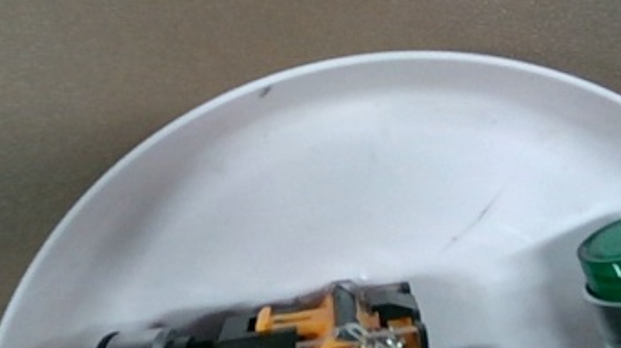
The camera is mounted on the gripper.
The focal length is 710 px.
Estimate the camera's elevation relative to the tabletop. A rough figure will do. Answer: The camera is at 6 inches.
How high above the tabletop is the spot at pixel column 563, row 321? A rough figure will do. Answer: Its height is 0 inches.
